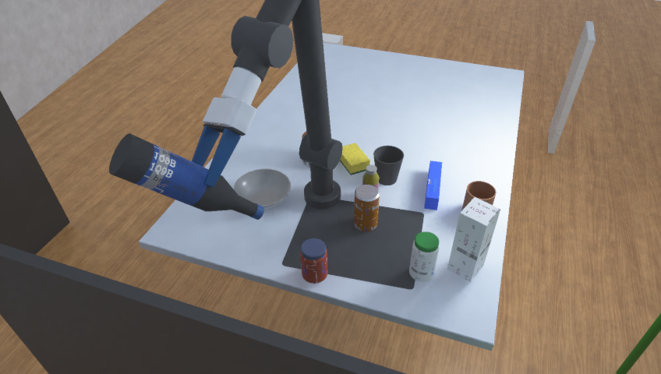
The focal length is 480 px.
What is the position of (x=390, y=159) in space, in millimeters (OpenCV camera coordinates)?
(187, -86, 1474)

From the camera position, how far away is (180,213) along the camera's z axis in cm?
137.7

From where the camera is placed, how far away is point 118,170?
779mm

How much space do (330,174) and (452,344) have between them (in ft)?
3.07

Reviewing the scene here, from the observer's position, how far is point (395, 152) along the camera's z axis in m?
1.45

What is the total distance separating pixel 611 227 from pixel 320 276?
5.819 ft

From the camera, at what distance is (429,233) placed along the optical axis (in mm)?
1133

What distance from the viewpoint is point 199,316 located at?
666 millimetres

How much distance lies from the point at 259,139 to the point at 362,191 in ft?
1.80

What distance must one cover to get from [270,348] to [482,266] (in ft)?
2.40

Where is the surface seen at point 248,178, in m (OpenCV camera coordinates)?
(-0.249, -0.027, 1.442)

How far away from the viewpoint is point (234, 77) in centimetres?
89.8

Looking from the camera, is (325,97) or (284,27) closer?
(284,27)

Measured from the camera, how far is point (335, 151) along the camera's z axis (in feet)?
4.20

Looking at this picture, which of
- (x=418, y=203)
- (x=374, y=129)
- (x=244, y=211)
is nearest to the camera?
(x=244, y=211)

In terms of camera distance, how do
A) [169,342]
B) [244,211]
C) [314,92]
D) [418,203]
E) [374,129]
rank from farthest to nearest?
[374,129]
[418,203]
[314,92]
[244,211]
[169,342]

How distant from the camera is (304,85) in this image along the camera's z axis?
112.3 centimetres

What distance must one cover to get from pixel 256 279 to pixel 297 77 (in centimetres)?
103.9

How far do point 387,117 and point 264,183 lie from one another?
0.56 m

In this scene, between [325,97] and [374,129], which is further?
[374,129]

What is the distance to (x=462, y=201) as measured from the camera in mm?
1400

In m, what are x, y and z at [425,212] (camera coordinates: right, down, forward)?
(0.272, 0.073, 1.368)

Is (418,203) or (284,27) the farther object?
(418,203)
